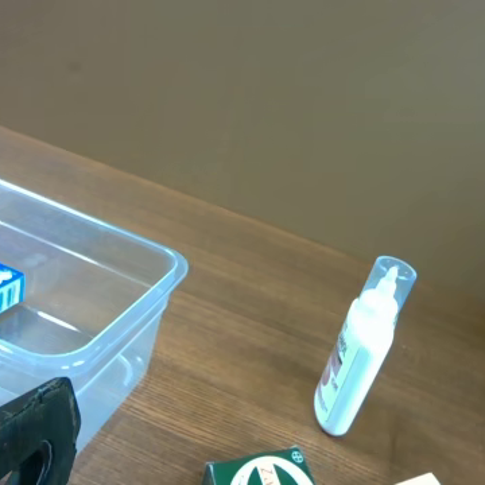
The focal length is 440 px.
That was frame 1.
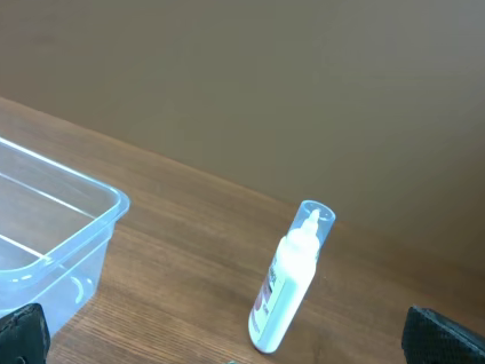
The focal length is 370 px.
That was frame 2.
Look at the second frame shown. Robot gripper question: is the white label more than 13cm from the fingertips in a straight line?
yes
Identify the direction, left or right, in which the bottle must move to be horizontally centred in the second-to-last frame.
left
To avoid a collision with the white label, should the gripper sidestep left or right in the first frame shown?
left
